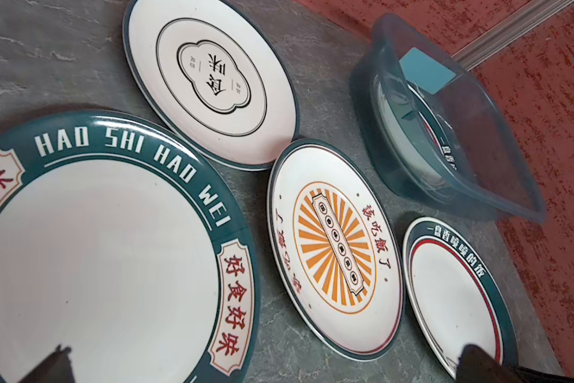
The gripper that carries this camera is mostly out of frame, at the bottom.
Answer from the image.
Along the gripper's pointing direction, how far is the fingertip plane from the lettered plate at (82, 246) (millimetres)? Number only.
109
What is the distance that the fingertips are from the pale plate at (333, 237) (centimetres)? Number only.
27.4
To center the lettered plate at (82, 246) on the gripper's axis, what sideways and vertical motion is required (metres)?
left: 0.099, down: 0.055
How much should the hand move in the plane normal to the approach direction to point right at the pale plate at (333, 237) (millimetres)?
right: 66, down: 143
